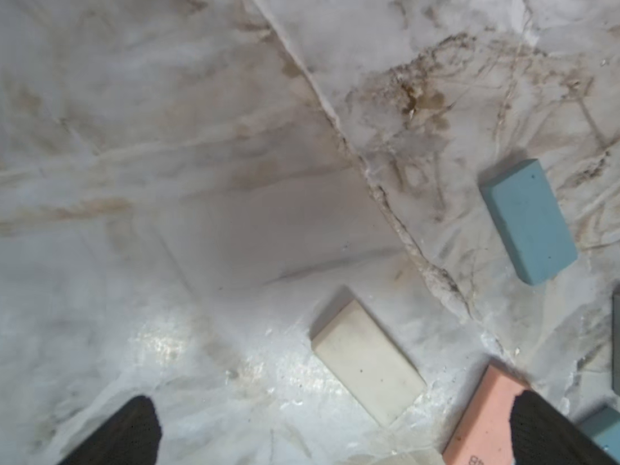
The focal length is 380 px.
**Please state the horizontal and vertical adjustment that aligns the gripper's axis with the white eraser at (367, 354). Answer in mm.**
Right by 14 millimeters, then down by 40 millimeters

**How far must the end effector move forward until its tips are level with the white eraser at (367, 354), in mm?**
53 millimeters

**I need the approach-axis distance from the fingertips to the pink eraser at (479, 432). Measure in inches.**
1.5 inches

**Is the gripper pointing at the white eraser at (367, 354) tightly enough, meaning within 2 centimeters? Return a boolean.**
False

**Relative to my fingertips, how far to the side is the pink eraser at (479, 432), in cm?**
Right by 6.1 centimeters

